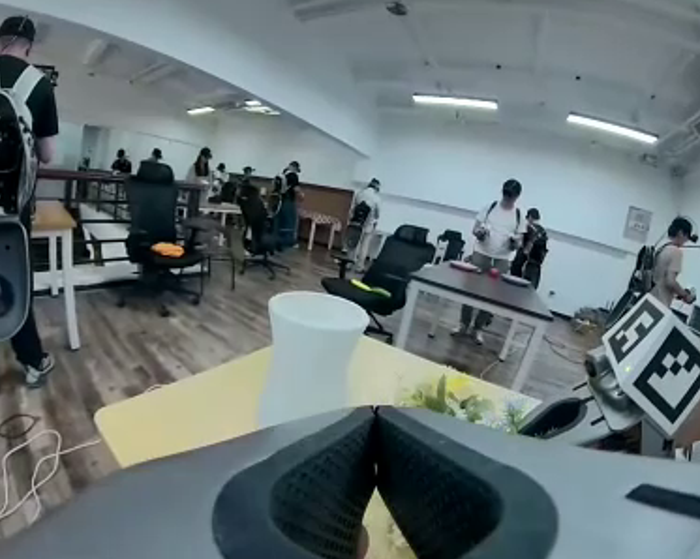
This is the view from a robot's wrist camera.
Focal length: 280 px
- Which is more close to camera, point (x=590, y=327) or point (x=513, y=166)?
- Pretty sure it's point (x=590, y=327).
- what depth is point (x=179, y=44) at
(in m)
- Maybe 2.16 m.
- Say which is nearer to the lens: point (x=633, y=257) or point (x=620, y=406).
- Point (x=620, y=406) is closer to the camera.
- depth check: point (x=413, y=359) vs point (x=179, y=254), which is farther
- Point (x=179, y=254) is more distant.
